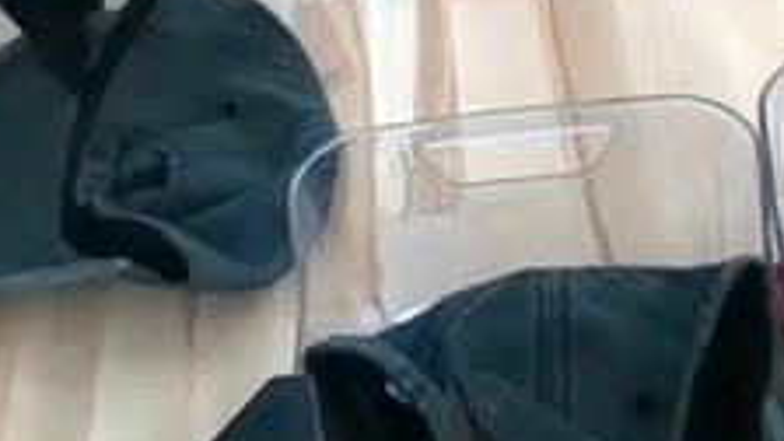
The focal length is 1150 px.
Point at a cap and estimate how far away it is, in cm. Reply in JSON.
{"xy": [204, 110], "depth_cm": 55.9}
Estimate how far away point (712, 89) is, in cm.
54.9
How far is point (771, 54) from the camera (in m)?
0.554
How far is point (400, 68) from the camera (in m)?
0.608
